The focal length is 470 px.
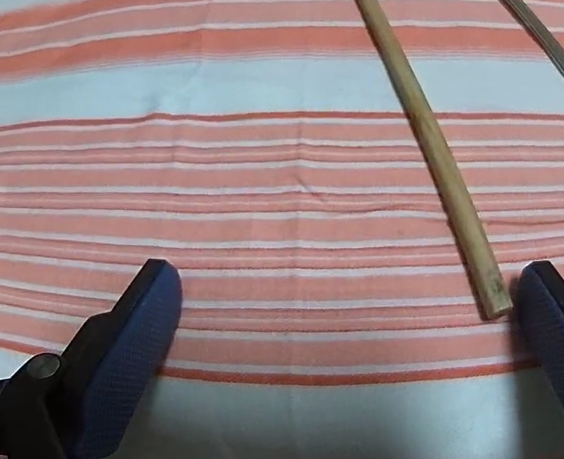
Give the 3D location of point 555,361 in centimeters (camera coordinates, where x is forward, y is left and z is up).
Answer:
(8.6, -5.6, -3.1)

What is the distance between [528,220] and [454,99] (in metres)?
0.048

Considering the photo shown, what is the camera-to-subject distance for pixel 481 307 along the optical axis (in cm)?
11.2

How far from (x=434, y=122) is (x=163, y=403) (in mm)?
110

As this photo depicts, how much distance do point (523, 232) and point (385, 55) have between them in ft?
0.253

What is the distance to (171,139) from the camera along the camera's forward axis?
14.8cm

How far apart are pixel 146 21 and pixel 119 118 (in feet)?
0.173

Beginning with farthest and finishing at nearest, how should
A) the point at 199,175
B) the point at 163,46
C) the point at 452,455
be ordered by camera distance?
the point at 163,46 > the point at 199,175 > the point at 452,455

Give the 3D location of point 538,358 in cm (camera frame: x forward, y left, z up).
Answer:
(10.2, -6.1, -3.4)

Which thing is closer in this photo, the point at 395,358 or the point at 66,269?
the point at 395,358

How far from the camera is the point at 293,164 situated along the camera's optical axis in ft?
0.453

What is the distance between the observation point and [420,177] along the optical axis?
131mm

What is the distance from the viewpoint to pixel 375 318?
115 mm

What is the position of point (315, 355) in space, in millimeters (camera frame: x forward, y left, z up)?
(112, -7, -31)

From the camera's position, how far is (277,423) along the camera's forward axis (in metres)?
0.106

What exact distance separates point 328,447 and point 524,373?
4.9 cm

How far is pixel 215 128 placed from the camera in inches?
5.84

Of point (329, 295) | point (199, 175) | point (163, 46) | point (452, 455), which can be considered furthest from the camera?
point (163, 46)

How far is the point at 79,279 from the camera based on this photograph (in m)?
0.129

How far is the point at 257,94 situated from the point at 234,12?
0.048 metres

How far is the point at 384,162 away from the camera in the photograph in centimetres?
13.5

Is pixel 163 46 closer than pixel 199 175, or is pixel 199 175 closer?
pixel 199 175

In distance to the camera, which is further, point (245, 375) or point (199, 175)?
point (199, 175)
